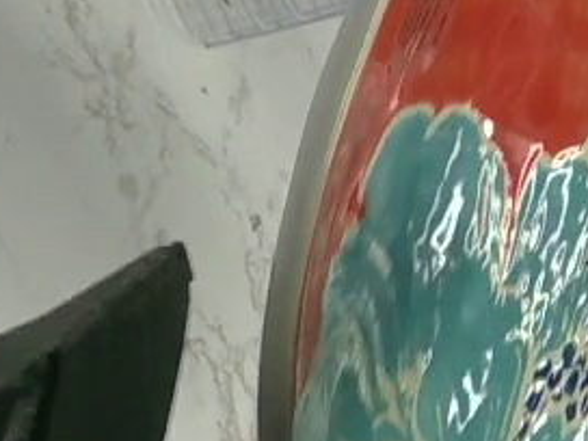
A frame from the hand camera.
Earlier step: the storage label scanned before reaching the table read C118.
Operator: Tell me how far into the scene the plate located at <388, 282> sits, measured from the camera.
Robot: About 14.1cm.
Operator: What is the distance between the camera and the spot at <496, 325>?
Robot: 17.5cm.
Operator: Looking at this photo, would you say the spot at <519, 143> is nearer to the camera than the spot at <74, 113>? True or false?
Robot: true
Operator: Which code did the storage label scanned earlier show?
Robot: C118
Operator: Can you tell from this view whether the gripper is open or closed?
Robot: No, it isn't clear
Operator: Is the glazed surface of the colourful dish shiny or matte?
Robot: It is shiny, with bright white reflections on it.
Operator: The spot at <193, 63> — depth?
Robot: The camera is 49.7cm from the spot at <193, 63>.
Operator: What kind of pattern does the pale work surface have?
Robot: It has a marble-like pattern of grey-brown veins and specks on white.
